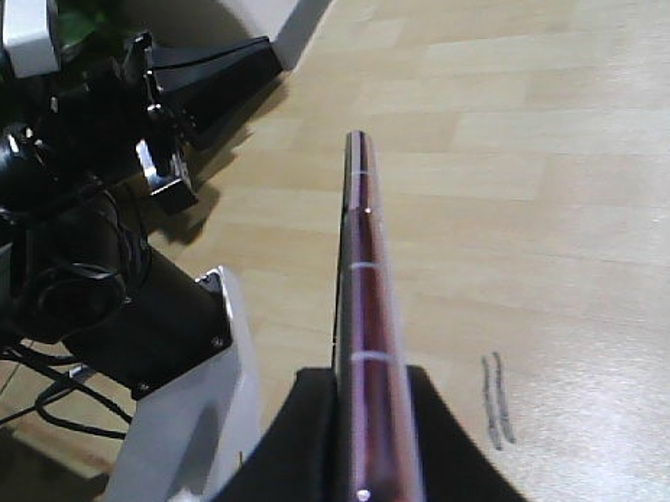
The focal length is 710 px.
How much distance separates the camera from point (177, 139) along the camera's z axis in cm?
40.2

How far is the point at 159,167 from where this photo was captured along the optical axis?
395mm

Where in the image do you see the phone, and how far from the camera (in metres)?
(365, 295), 0.114 metres

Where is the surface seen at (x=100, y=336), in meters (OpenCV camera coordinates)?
(-0.154, 0.056, 0.480)

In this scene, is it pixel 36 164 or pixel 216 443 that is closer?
pixel 36 164

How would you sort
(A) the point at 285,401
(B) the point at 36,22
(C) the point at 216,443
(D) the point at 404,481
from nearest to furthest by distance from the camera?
(D) the point at 404,481 < (A) the point at 285,401 < (B) the point at 36,22 < (C) the point at 216,443

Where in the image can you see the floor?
[497, 402]

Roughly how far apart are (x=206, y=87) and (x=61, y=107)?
0.262 ft

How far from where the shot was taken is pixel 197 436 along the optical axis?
20.29 inches

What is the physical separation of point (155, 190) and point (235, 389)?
0.686ft

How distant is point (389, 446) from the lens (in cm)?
8.5

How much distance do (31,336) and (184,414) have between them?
126 mm

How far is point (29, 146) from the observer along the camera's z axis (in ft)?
1.350

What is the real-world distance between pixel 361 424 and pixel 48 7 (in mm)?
380

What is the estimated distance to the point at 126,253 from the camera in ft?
1.520

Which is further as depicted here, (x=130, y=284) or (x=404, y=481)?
(x=130, y=284)

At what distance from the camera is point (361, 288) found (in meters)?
0.115

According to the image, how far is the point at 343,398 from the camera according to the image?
97mm

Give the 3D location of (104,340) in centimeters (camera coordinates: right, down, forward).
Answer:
(-15.3, 6.0, 48.5)
